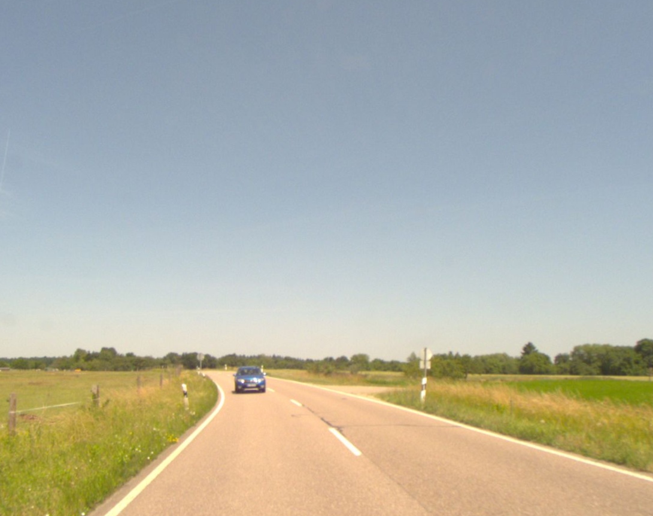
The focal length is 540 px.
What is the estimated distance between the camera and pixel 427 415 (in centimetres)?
1660

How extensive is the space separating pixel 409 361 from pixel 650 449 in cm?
6828

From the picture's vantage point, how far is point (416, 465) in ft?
28.0

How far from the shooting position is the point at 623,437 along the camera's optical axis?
36.2 ft

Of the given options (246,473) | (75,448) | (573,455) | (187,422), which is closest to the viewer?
(246,473)

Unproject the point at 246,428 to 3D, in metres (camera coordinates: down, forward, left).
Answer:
(4.45, 13.74, 2.13)

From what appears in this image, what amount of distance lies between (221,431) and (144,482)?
19.9ft

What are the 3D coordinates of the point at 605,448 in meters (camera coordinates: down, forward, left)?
(3.32, 9.57, -4.86)

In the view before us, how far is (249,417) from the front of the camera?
16745 millimetres

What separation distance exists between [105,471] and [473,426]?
8.83 metres

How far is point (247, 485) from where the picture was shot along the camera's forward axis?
7150mm

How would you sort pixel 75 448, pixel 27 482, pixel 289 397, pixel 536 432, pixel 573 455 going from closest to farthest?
1. pixel 27 482
2. pixel 573 455
3. pixel 75 448
4. pixel 536 432
5. pixel 289 397

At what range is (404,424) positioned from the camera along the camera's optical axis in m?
14.3

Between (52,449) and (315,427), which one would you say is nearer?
(52,449)

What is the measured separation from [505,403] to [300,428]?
6.20m

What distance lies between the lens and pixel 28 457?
8278 millimetres

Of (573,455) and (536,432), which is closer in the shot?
(573,455)

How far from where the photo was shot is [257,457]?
30.9 ft

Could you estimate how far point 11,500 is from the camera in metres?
6.13

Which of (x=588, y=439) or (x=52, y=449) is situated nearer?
(x=52, y=449)

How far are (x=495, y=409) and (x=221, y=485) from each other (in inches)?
416

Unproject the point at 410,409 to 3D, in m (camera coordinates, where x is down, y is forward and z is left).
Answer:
(5.18, 18.52, -2.86)

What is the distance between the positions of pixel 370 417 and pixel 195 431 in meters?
5.64
